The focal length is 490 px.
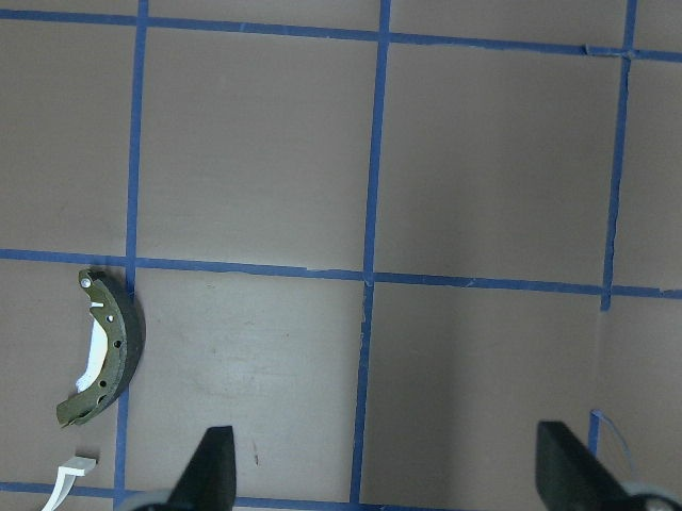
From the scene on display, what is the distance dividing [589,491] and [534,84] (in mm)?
459

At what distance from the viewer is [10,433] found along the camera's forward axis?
19.67 inches

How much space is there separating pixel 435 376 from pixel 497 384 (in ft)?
0.21

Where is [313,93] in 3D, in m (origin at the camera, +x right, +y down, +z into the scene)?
(-0.032, -0.160, 0.489)

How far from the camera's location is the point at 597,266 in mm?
499

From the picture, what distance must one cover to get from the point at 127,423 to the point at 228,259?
0.20 metres

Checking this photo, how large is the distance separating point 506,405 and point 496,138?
271mm

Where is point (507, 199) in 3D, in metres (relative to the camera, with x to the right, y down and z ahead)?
(0.163, -0.055, 0.495)

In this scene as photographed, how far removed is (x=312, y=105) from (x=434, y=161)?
0.13m

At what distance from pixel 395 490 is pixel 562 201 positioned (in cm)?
33.9

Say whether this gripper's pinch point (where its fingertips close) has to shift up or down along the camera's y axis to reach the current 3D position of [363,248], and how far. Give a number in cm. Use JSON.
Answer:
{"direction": "up", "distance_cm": 6.5}

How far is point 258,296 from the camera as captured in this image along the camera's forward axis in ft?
1.63

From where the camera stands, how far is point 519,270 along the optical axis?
49.8cm

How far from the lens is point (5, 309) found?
49.5 cm

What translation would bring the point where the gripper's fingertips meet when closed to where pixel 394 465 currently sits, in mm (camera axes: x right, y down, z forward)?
(39, 158, 345)

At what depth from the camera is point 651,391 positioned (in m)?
0.51

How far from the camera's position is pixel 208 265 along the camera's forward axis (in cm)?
49.5

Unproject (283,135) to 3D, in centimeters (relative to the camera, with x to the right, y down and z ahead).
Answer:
(-6.1, -11.8, 49.1)

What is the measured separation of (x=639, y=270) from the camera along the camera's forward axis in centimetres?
50.0

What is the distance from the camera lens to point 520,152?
0.49m

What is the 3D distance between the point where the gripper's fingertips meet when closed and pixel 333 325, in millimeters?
340

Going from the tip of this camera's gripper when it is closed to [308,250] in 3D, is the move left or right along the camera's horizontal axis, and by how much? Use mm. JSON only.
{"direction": "left", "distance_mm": 49}
